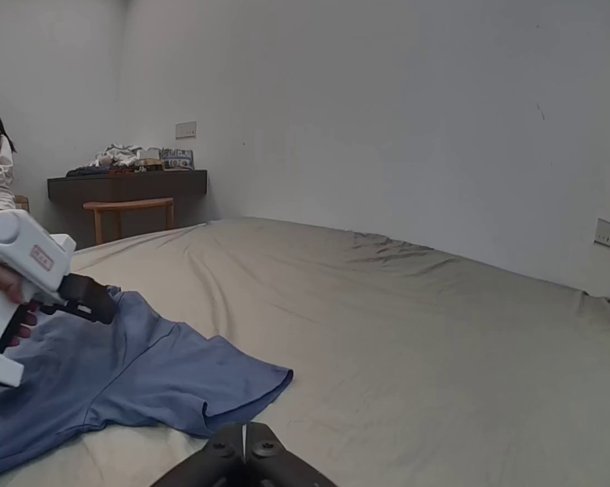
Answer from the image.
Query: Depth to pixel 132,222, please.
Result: Roughly 1.41 meters from the viewpoint.
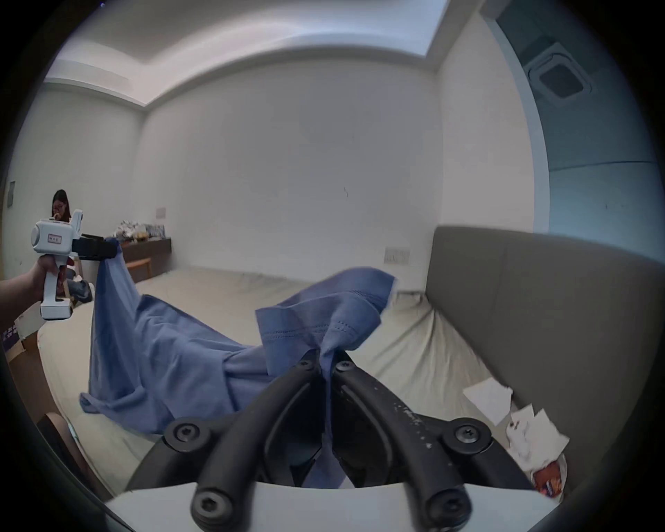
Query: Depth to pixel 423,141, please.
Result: Roughly 1.14 meters from the viewpoint.
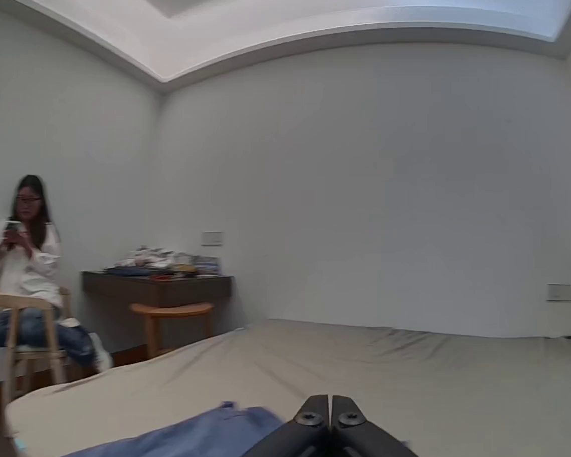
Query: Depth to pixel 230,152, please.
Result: Roughly 1.97 meters from the viewpoint.
